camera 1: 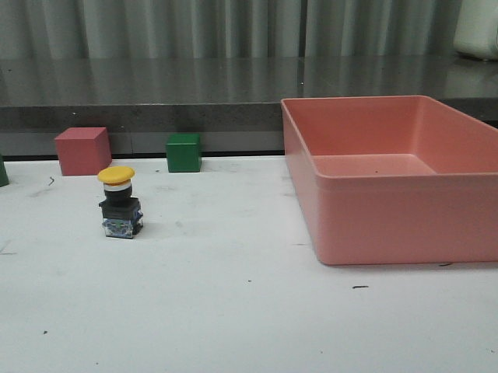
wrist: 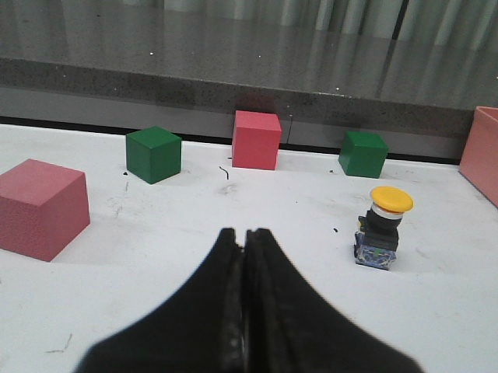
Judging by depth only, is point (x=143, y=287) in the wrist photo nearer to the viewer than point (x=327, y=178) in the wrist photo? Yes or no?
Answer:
yes
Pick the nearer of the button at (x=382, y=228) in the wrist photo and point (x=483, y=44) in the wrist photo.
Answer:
the button at (x=382, y=228) in the wrist photo
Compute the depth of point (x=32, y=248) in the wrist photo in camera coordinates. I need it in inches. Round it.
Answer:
13 inches
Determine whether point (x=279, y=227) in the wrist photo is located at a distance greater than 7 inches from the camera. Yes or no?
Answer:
yes
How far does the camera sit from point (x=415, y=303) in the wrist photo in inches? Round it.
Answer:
13 inches
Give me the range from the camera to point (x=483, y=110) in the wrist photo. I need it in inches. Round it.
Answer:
22 inches
